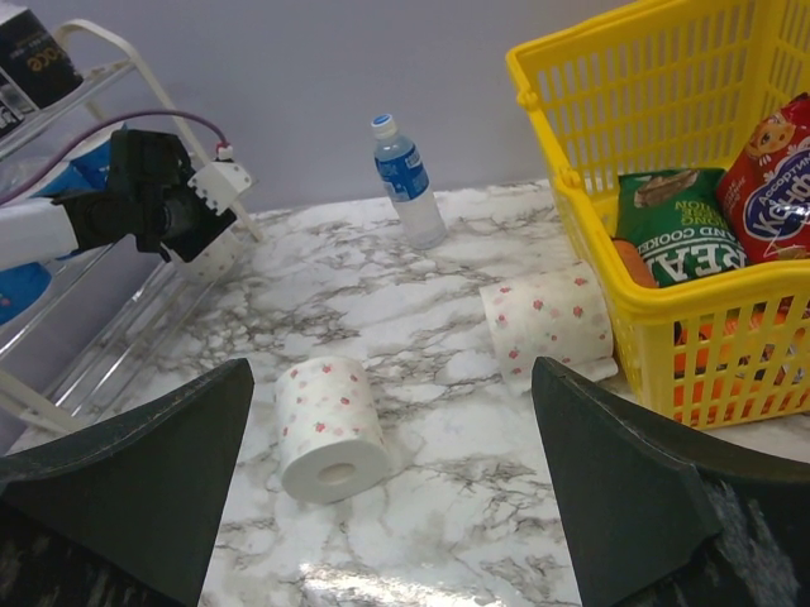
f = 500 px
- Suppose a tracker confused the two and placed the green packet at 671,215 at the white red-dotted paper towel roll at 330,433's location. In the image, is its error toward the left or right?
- Left.
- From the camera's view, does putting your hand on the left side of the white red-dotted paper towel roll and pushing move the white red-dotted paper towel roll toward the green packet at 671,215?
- Yes.
